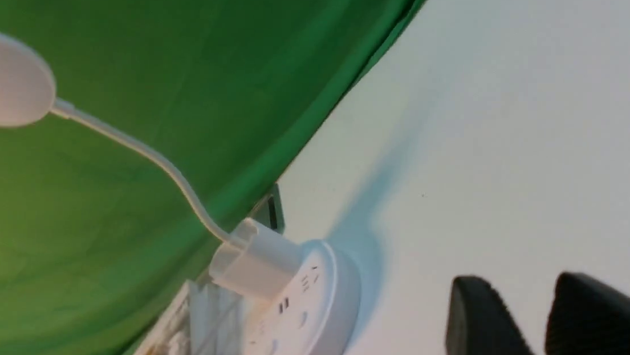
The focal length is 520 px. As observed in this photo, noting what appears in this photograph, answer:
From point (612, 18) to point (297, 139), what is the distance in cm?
40.7

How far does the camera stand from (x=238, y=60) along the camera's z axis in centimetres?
62.9

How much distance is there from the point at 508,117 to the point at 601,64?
0.241 ft

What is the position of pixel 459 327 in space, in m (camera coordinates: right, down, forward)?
(0.026, 0.027, 0.093)

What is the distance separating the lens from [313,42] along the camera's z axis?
0.636 meters

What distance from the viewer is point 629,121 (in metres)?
0.303

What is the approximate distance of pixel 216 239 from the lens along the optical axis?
2.375ft

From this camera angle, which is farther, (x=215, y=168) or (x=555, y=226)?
(x=215, y=168)

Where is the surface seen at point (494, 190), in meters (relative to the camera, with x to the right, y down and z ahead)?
(0.128, 0.010, 0.366)

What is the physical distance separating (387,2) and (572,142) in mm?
361

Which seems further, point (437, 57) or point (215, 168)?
point (215, 168)

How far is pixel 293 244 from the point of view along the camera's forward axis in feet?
1.584

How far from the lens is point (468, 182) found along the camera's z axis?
1.295 feet

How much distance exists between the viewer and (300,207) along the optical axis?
61.7 centimetres

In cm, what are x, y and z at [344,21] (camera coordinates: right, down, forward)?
(3.6, -19.0, 63.1)

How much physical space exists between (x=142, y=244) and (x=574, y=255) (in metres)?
0.579

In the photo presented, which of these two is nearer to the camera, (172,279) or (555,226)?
(555,226)

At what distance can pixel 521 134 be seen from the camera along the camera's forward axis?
0.373 m

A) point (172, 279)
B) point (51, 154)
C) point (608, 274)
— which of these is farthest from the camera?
point (172, 279)

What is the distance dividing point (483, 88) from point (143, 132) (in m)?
0.412

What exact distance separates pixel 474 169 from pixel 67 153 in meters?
0.488

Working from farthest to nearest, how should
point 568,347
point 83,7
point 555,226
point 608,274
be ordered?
point 83,7, point 555,226, point 608,274, point 568,347

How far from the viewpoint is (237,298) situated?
1.984 ft
